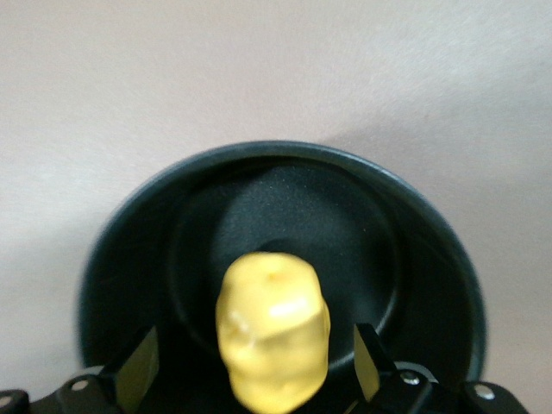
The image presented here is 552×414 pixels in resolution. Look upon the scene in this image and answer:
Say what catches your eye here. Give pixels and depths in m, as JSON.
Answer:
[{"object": "yellow lumpy potato", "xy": [272, 339], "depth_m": 0.170}]

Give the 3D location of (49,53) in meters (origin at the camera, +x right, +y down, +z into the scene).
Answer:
(-0.143, -0.096, 0.206)

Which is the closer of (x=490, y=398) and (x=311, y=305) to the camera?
(x=490, y=398)

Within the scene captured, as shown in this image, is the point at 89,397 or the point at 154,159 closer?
the point at 89,397

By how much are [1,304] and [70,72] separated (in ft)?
0.56

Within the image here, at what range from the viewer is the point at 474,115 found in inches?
7.73

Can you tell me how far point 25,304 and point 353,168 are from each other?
0.814ft

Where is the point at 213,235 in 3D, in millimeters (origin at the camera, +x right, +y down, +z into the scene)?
(-42, 18, 216)

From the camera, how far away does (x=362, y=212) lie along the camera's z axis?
0.682ft

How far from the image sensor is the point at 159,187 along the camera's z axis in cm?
13.4

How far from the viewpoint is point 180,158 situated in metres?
0.21

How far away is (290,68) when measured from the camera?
0.20m

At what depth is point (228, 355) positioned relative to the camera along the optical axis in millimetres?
175

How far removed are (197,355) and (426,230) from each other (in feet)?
0.52

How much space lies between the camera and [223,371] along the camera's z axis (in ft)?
0.71

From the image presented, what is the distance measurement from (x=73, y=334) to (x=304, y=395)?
0.559 ft

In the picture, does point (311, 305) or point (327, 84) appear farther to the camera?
point (327, 84)

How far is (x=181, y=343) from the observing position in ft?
0.69
